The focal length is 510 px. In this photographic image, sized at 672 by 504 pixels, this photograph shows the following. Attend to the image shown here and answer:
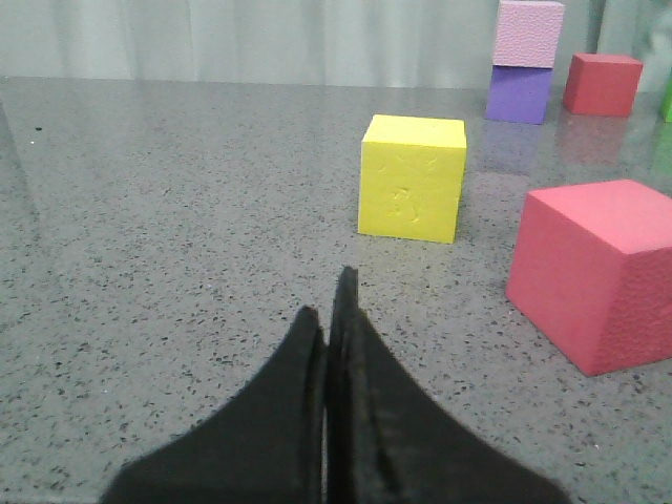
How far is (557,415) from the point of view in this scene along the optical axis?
196mm

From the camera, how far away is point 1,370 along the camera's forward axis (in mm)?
213

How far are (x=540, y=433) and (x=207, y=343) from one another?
5.49 inches

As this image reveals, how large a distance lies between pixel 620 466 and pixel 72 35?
789 millimetres

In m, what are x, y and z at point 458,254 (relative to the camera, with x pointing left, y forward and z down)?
(-0.072, 0.305, 0.015)

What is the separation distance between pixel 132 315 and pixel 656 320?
0.23 meters

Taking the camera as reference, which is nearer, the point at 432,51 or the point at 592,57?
the point at 592,57

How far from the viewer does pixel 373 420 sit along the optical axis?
0.239 feet

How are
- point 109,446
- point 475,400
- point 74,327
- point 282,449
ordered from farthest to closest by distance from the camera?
point 74,327 > point 475,400 > point 109,446 > point 282,449

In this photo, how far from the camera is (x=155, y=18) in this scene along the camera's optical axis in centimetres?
70.0

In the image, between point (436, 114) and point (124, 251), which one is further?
point (436, 114)

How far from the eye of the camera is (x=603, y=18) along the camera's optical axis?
2.242 feet

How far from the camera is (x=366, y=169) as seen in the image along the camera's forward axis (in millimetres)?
306

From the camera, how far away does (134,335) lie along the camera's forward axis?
0.767ft

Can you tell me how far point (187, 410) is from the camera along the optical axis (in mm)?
195

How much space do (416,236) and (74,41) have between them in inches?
24.92

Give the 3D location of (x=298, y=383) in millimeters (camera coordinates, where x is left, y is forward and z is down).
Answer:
(6, 84, 25)

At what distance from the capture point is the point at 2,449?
17.8cm

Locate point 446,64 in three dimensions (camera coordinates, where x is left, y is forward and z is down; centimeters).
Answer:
(-15.2, 71.7, -22.7)

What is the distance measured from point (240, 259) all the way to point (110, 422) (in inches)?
4.76

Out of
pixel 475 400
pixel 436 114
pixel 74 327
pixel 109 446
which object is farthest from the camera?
pixel 436 114

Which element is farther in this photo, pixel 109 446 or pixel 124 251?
pixel 124 251

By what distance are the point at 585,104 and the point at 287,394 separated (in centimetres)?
61.6
